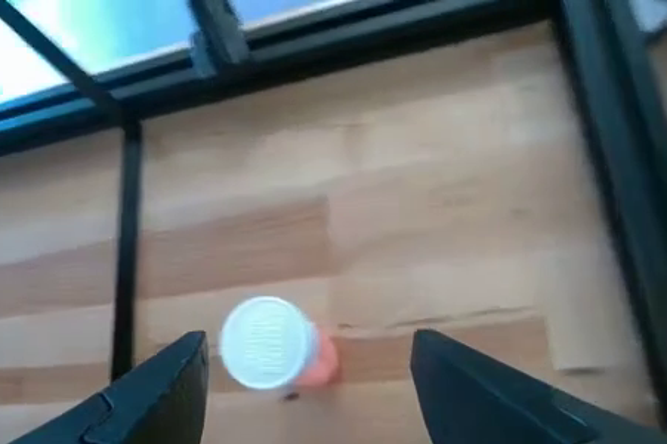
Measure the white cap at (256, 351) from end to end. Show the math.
Real size ~ 2.7 cm
Edges: (232, 376), (298, 310)
Size in pixels = sqrt((298 - 232)**2 + (376 - 310)**2) = 93 px
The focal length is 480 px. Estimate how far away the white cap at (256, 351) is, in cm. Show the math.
Depth = focal length * real size / size in pixels = 480 * 2.7 / 93 = 13.9 cm
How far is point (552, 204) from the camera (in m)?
0.19
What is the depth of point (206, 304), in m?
0.22
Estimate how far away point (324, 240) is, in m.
0.21
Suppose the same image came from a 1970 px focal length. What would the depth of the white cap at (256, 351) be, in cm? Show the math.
Depth = focal length * real size / size in pixels = 1970 * 2.7 / 93 = 57.2 cm
